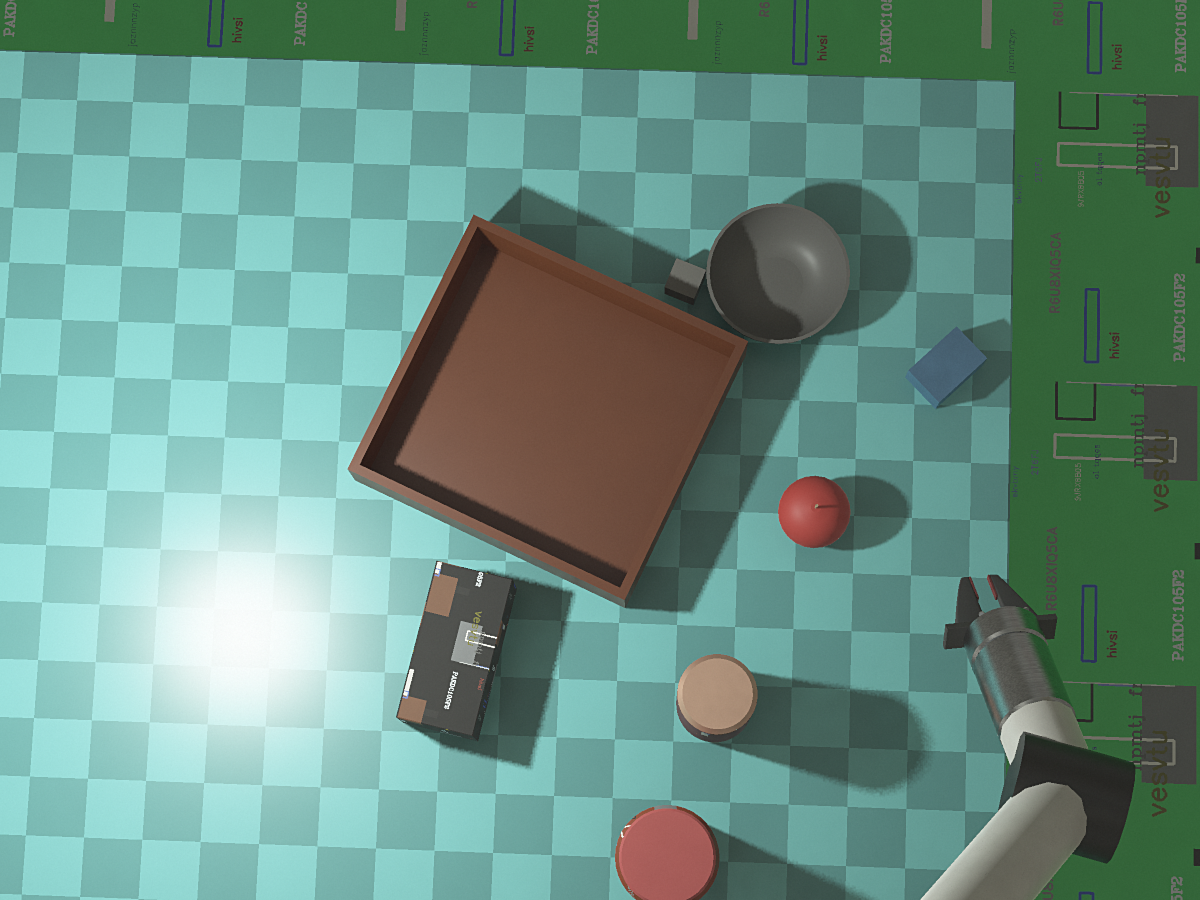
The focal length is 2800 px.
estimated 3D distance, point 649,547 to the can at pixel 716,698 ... 0.5 ft
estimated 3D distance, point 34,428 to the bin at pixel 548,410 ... 1.5 ft
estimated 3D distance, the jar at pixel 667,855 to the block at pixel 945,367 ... 1.6 ft
